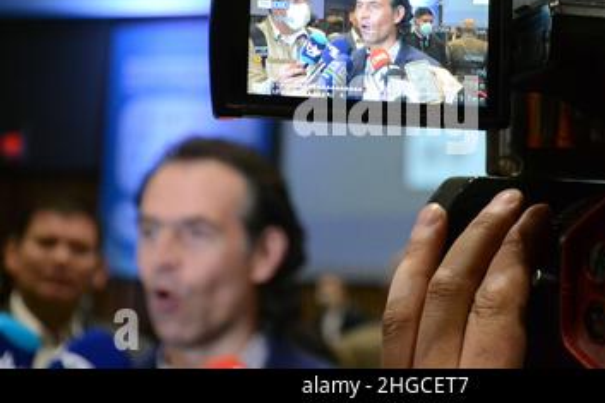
**Question:** which is nearer, the blurred man in foreground at x=220, y=259 or the microphone at x=91, y=352
**Answer:** microphone

